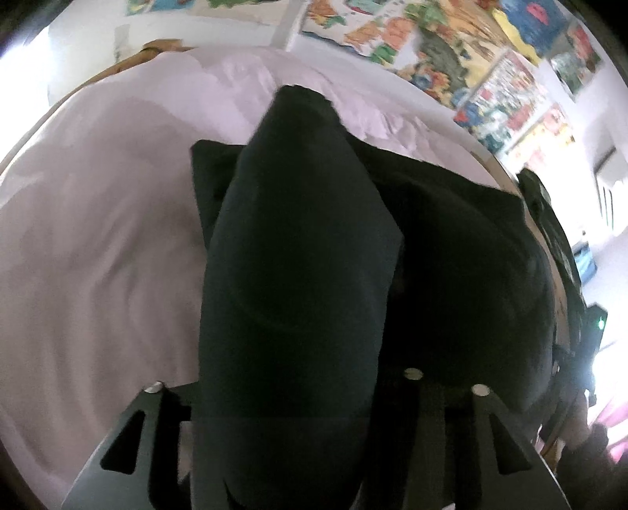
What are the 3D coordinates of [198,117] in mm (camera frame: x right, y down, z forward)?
(-126, -160, 205)

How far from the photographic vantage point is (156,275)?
0.445 ft

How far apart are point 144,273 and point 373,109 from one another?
0.537 meters

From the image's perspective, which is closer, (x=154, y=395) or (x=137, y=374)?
(x=154, y=395)

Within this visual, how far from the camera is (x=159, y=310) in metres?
0.130

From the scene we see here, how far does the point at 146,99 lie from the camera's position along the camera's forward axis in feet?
0.553

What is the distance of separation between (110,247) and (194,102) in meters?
0.199

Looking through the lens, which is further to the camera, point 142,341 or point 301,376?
point 142,341

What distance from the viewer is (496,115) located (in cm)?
52.2

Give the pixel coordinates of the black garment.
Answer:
(298, 254)

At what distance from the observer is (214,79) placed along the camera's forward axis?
0.249 meters

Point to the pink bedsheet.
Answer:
[98, 236]

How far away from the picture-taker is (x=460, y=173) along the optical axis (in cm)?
50.8

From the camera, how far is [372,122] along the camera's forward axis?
1.459ft

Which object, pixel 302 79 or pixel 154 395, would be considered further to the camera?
pixel 302 79

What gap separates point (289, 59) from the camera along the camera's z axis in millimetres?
367

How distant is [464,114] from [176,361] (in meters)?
0.899

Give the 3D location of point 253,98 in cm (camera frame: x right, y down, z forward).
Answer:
(-8.8, -23.7, 27.9)
